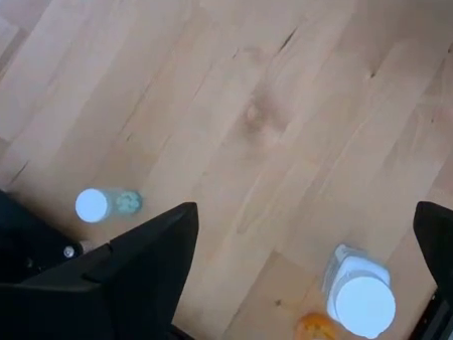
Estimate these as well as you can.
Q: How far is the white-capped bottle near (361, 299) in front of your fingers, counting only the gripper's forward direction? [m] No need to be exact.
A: Approx. 0.07 m.
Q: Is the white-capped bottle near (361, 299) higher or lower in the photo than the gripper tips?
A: The white-capped bottle near (361, 299) is lower in the photo.
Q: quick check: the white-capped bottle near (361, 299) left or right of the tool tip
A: Right for the white-capped bottle near (361, 299).
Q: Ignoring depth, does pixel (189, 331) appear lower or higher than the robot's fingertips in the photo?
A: Pixel (189, 331) is lower in the photo.
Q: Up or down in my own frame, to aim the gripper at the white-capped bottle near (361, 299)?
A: Go down.
